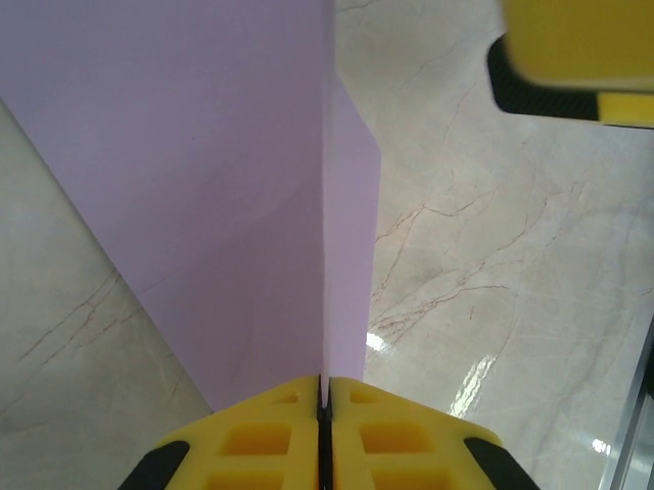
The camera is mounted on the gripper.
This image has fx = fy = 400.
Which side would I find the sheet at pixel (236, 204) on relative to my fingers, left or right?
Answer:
Left.
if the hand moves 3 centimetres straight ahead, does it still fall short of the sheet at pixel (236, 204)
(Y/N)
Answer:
Y.
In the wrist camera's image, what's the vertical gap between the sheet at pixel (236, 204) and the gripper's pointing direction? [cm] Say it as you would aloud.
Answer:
Up: three centimetres.
